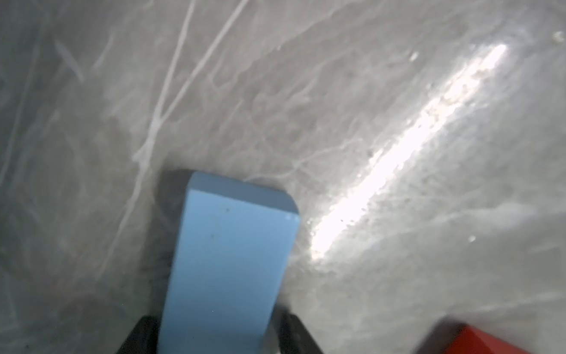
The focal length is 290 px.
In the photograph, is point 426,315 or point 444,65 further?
point 426,315

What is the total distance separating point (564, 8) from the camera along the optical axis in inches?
3.25

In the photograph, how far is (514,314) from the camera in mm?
108

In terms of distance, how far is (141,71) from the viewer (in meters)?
0.070

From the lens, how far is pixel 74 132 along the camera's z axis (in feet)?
0.235

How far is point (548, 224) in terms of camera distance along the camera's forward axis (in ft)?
0.326

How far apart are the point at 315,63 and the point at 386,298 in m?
0.071

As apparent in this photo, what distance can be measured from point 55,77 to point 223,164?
51mm

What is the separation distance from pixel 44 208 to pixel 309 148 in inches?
3.20

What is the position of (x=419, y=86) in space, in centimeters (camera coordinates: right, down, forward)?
(3.4, -2.2, 8.3)

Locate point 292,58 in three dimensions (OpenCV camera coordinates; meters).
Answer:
(0.002, -0.029, 0.076)

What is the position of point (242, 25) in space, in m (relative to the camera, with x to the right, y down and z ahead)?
(-0.010, -0.036, 0.071)

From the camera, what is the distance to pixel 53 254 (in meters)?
0.080

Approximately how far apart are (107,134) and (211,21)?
4.1 cm

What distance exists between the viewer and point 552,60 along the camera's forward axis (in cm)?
8.6

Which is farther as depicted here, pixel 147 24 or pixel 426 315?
pixel 426 315

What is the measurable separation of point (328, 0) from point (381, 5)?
1.3 centimetres

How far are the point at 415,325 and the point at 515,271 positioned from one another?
0.032 metres

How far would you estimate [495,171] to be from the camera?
9.2cm

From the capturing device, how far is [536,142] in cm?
9.2
